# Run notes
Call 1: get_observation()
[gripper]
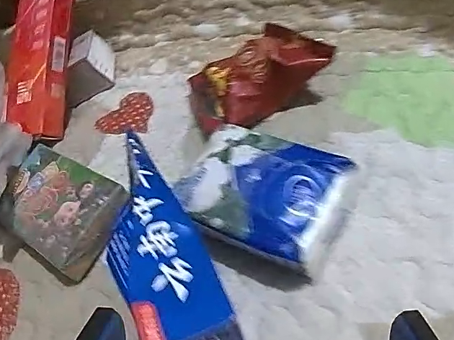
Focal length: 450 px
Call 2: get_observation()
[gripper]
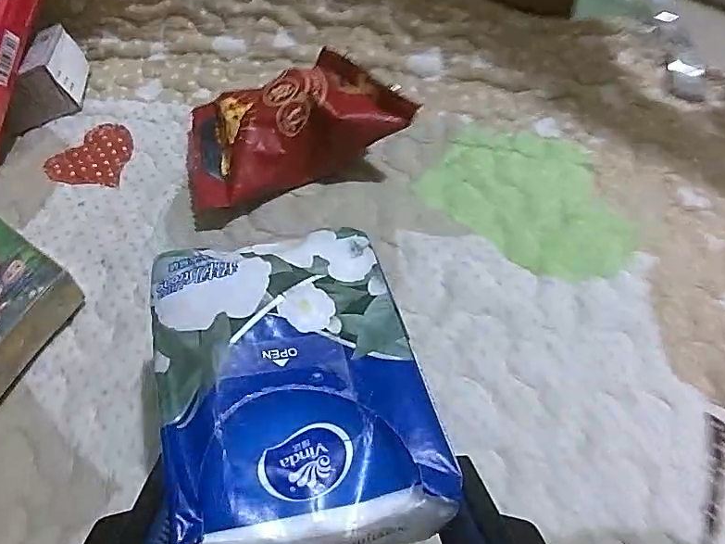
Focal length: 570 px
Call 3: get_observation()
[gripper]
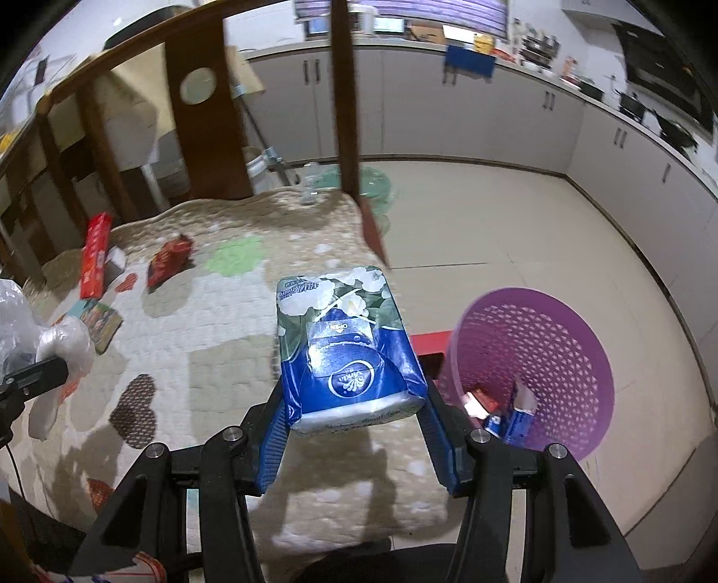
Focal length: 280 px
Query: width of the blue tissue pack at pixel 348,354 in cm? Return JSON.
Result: {"answer_cm": 5.1}
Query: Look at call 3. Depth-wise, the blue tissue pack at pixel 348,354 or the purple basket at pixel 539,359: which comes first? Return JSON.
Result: {"answer": "blue tissue pack"}
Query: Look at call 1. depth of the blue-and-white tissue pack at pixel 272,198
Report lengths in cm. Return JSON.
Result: {"answer_cm": 18.8}
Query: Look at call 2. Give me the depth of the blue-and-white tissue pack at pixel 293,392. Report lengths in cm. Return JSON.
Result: {"answer_cm": 10.2}
